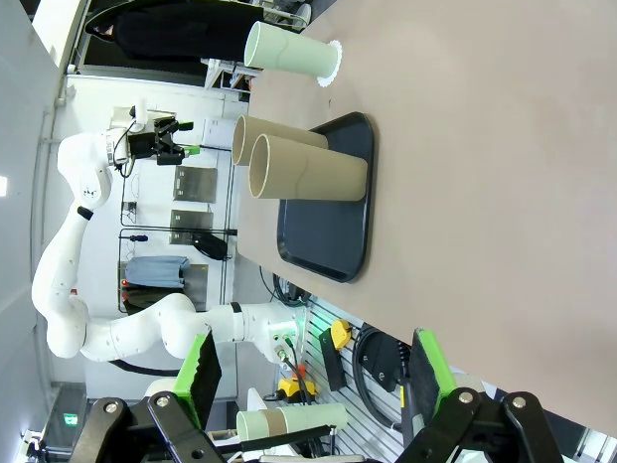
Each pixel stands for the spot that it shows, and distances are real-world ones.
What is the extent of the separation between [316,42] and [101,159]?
1.669 feet

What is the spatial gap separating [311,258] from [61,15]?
4.434 metres

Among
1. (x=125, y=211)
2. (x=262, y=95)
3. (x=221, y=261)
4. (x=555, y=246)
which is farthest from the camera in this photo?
(x=221, y=261)

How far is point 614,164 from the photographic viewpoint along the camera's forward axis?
0.669 ft

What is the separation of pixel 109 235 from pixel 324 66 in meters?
4.050

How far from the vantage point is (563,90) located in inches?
9.57

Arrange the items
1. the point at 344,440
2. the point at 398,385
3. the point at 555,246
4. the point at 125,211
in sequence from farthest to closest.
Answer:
the point at 125,211 → the point at 344,440 → the point at 398,385 → the point at 555,246

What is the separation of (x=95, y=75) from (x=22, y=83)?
139.5 centimetres

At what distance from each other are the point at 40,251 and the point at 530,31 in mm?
4726

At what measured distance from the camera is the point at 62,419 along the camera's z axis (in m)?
3.146

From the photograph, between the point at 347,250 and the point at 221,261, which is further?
the point at 221,261

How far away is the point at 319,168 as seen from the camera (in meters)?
0.468

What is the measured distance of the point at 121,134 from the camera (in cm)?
69.0

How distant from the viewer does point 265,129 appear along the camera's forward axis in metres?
0.569

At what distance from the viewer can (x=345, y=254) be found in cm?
56.3

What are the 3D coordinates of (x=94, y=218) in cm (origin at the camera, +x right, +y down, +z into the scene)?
(-255.3, -17.2, 378.2)

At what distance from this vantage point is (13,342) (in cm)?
256.2

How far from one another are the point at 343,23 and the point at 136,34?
2016 millimetres

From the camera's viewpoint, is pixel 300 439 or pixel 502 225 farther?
pixel 300 439

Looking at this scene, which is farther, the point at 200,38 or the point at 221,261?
the point at 221,261

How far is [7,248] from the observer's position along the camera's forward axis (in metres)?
2.589

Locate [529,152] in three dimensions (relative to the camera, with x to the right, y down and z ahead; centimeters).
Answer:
(20.2, -7.3, 28.2)

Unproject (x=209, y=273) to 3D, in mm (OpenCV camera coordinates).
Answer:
(-1241, 525, 4358)
